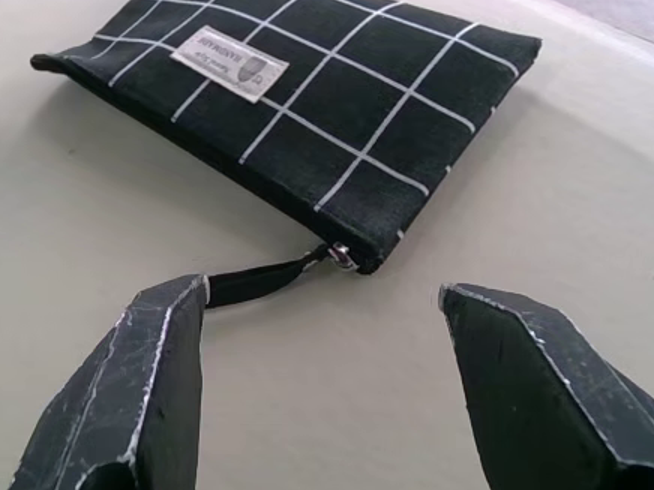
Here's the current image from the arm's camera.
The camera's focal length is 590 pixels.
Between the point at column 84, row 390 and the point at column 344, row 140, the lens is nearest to the point at column 84, row 390.
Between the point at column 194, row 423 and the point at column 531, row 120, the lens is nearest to the point at column 194, row 423.
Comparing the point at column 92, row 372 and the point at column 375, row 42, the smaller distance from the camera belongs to the point at column 92, row 372.
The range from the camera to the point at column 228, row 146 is 24 centimetres.
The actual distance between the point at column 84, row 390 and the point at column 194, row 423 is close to 2 centimetres.
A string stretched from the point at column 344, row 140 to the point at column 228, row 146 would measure 5 centimetres.
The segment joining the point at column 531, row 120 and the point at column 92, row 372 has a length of 23 centimetres.
